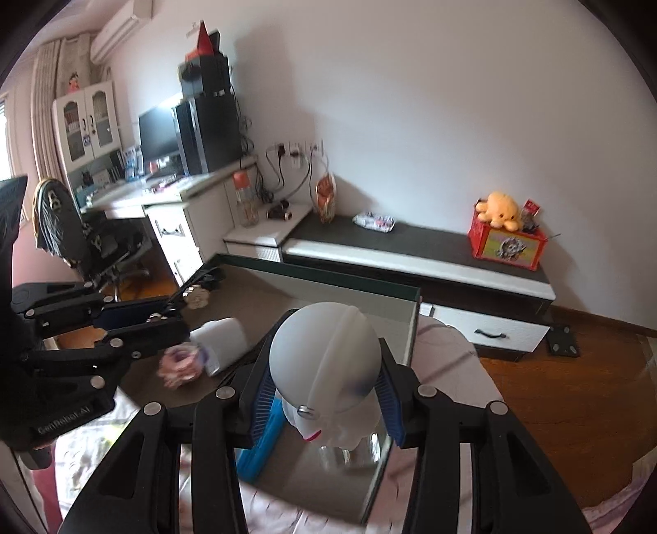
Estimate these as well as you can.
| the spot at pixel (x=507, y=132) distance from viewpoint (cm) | 71.9 |
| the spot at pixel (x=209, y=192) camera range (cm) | 95.5 |
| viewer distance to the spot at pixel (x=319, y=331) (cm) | 8.3 |
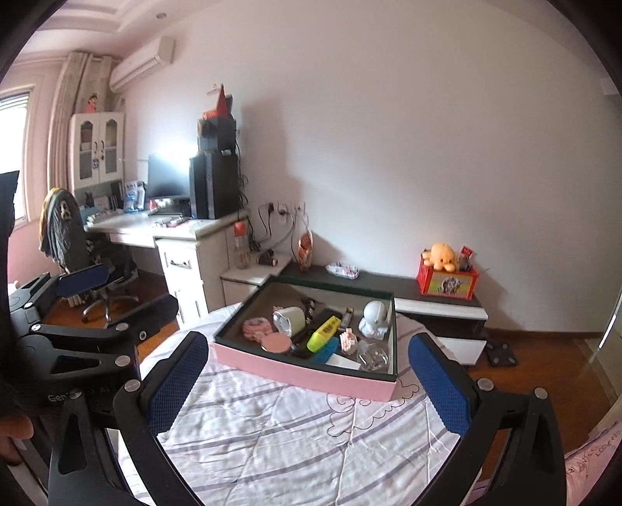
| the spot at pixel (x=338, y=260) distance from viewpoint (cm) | 149.1 |
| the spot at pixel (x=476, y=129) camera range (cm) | 96.4 |
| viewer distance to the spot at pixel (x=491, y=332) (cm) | 134.2 |
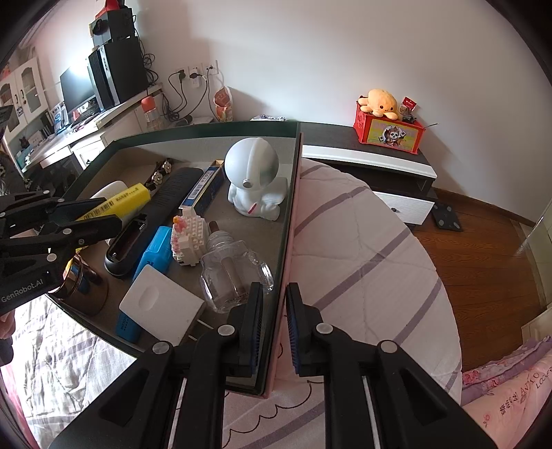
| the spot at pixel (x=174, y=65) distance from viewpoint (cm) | 80.4 |
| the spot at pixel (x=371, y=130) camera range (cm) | 82.1 |
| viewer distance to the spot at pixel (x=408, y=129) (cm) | 76.0 |
